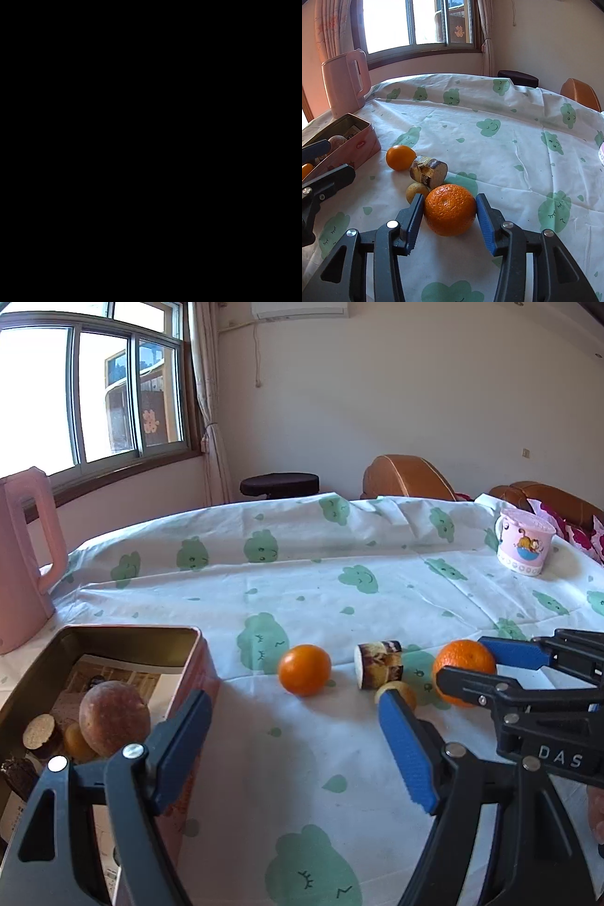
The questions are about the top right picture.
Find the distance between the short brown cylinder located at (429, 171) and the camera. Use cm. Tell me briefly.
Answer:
The camera is 14.2 centimetres from the short brown cylinder located at (429, 171).
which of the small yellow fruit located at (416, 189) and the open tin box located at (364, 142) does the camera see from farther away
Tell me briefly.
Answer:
That would be the open tin box.
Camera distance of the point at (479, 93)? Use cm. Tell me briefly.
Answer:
31.1 centimetres.
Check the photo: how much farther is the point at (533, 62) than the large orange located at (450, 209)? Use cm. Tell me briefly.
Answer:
by 154.0 centimetres
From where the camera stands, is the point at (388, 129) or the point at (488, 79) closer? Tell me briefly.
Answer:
The point at (388, 129) is nearer the lens.
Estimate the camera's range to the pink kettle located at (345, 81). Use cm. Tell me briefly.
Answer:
Somewhere near 31.2 centimetres.
